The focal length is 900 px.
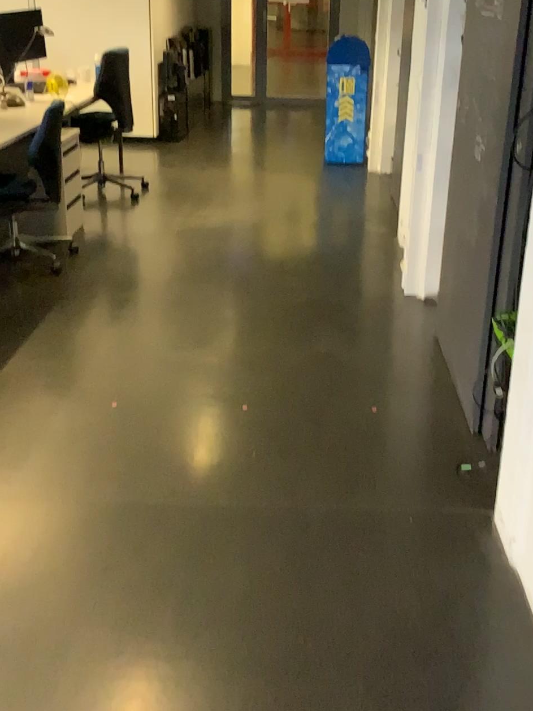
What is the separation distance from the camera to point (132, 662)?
2.20 meters

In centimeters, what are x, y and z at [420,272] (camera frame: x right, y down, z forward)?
(80, -44, 467)

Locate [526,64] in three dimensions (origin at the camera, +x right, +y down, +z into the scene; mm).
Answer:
(774, -867, 2622)

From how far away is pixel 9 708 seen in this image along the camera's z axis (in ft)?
6.75

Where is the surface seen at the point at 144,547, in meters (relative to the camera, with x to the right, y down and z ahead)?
(-0.35, 0.55, 2.63)

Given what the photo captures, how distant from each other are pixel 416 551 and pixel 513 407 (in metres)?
0.50

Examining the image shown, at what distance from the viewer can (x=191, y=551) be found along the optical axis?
2.62 metres

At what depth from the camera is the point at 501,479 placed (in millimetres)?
2663

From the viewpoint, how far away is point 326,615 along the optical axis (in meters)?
2.37

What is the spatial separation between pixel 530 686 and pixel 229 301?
2.78 meters

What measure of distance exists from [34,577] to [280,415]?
1.22 meters

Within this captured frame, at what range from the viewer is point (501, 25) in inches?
113

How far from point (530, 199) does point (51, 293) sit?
282 cm

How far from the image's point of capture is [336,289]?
480cm

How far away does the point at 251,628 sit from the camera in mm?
2322

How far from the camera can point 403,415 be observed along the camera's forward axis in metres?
3.46
